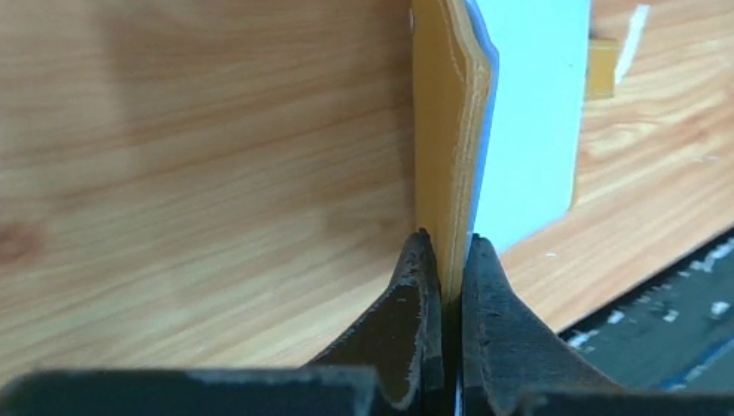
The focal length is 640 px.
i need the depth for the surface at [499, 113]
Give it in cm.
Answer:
The surface at [499, 113] sits 18.1 centimetres from the camera.
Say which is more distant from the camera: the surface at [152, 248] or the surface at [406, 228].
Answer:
Of the pair the surface at [152, 248] and the surface at [406, 228], the one farther out is the surface at [406, 228].
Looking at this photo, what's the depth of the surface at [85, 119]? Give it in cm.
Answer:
From the lens, the surface at [85, 119] is about 15.9 centimetres away.
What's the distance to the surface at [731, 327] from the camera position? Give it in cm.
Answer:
The depth of the surface at [731, 327] is 33.3 centimetres.
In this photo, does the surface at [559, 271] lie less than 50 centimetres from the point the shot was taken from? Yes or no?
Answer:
Yes.
